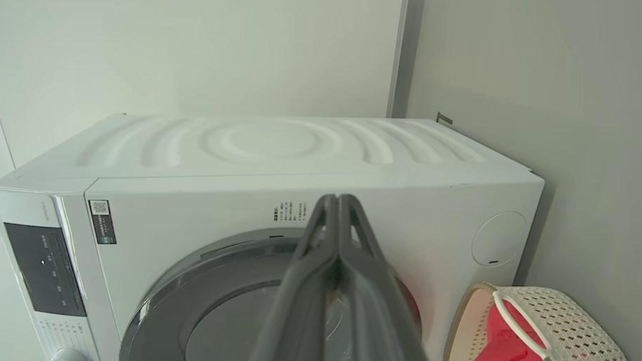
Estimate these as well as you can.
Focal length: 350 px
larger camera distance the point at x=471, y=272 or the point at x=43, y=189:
the point at x=471, y=272
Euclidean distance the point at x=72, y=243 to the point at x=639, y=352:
68.7 centimetres
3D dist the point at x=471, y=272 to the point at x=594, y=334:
16.9 centimetres
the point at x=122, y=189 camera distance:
39.9 centimetres
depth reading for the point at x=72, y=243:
40.8 centimetres
